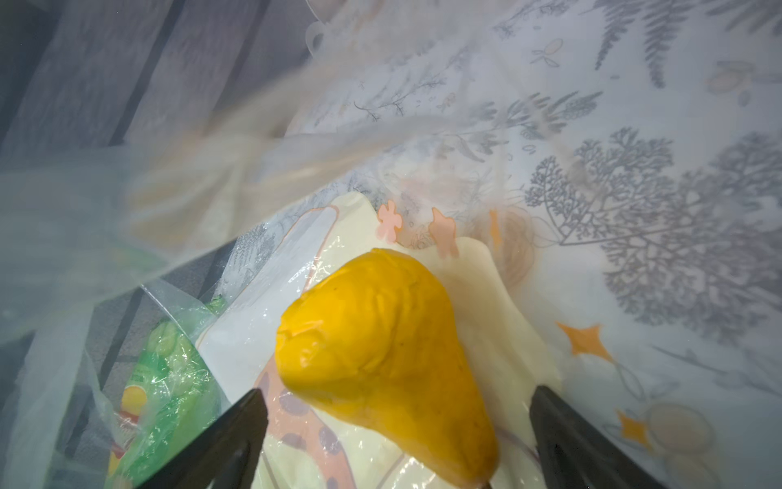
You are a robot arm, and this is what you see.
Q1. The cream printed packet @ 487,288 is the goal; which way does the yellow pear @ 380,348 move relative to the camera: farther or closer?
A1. Farther

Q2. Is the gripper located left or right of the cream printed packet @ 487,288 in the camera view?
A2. Left

